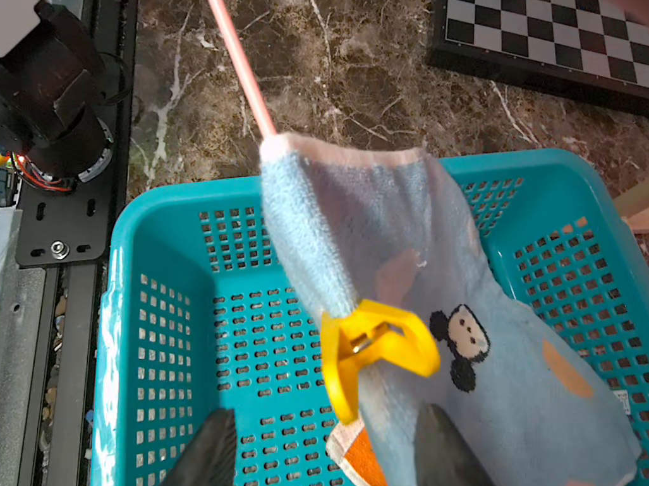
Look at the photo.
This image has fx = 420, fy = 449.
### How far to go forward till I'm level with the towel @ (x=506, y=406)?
~11.7 centimetres

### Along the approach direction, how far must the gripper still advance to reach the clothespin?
~2.4 centimetres

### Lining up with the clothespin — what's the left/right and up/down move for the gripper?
right 1.5 centimetres, up 0.1 centimetres

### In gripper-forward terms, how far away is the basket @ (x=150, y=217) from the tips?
~17.3 centimetres

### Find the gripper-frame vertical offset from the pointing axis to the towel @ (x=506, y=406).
down 14.4 centimetres

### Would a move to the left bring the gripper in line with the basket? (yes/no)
yes

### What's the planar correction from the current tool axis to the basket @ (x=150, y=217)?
left 11.0 centimetres, down 5.1 centimetres

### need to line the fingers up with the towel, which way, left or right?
right

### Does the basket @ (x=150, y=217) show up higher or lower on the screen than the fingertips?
higher

